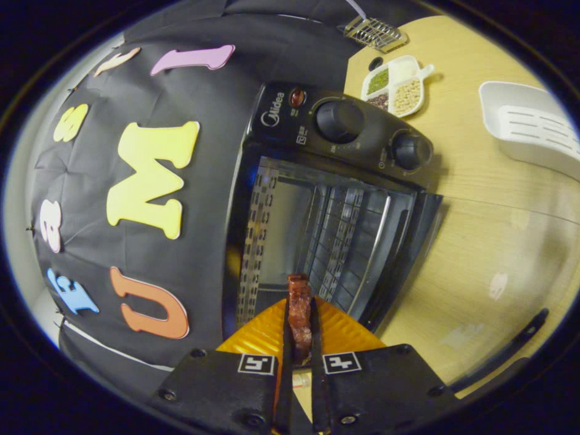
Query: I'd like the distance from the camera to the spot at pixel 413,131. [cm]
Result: 14.5 cm
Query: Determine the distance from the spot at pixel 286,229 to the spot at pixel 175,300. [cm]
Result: 43.8 cm
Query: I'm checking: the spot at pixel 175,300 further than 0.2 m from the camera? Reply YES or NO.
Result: YES
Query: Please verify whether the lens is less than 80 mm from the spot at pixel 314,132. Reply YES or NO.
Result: NO
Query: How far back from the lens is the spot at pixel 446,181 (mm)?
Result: 169 mm
